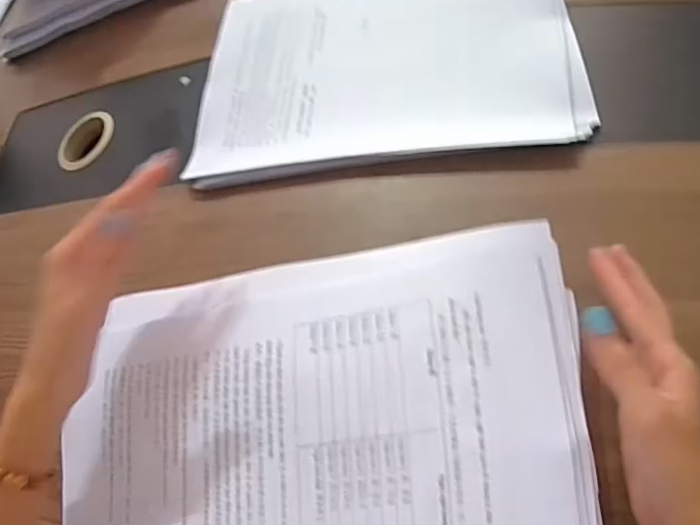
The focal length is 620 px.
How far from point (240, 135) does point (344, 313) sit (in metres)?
0.23

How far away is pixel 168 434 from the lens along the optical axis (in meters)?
0.34

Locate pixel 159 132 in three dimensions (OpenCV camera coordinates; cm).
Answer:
(-17.7, -12.3, 55.2)

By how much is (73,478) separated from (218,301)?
0.15 m

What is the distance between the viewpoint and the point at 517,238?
12.68 inches

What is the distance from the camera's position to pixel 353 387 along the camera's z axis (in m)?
0.31

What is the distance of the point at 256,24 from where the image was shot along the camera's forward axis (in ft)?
1.77

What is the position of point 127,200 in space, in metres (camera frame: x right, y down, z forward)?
(-0.120, -0.035, 0.319)

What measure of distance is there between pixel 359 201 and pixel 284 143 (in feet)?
0.30

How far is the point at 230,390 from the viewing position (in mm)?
333

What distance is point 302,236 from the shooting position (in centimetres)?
42.3

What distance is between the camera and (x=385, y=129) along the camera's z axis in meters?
0.44

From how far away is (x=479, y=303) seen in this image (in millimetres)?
309

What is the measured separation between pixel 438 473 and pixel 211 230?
10.24 inches

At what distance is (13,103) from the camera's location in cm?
67.8

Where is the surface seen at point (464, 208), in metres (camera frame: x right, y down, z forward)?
(0.073, -0.035, 0.391)
